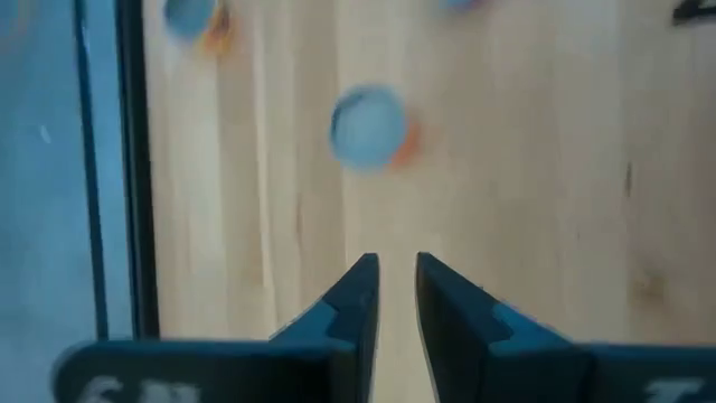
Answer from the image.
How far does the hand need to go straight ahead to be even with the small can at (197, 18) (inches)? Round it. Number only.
12

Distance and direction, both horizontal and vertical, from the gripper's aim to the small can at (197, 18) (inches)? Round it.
7 to the left, 4 up

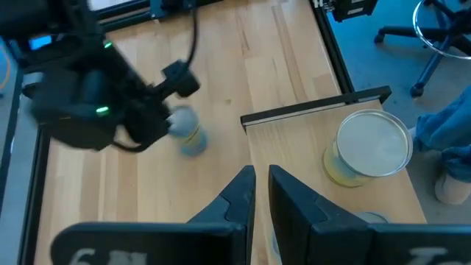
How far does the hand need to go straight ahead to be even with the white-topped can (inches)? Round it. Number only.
5

